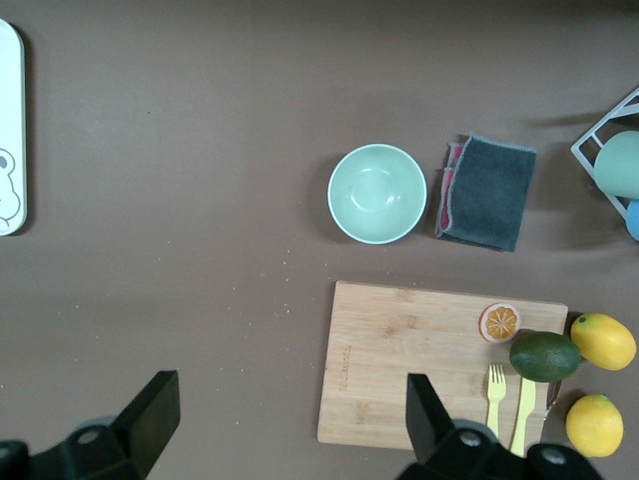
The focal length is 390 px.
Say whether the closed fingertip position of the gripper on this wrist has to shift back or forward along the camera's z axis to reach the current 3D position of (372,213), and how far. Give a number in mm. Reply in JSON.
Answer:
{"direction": "forward", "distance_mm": 344}

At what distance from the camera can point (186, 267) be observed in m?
0.53

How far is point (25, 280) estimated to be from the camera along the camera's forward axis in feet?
1.71

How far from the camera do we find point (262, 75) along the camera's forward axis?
49.3cm

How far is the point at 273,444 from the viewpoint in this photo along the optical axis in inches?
22.30

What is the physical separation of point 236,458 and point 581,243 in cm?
58.7

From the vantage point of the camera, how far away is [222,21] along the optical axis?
1.583 ft

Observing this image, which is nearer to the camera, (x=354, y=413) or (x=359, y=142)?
(x=359, y=142)

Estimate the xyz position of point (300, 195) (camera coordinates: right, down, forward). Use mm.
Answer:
(-29, -62, 517)

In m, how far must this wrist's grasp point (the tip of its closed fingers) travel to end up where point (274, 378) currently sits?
0.42

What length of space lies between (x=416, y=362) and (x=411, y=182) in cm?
25.1

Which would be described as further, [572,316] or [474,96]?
[572,316]

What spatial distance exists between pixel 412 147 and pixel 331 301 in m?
0.23

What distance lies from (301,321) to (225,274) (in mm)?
123

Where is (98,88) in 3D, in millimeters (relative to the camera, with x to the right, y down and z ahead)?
(-286, -195, 488)

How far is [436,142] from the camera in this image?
0.51 m

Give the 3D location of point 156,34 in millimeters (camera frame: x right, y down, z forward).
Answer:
(-209, -261, 482)

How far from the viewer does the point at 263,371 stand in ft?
1.80

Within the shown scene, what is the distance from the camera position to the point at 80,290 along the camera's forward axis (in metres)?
0.53

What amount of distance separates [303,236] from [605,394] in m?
0.51

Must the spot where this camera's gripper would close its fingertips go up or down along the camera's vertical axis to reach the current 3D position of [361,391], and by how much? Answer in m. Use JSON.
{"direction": "down", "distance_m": 0.151}

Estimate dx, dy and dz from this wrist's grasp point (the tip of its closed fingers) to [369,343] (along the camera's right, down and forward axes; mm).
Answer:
(77, 81, 370)

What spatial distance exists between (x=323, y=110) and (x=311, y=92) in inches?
1.11

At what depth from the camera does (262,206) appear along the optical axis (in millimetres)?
517
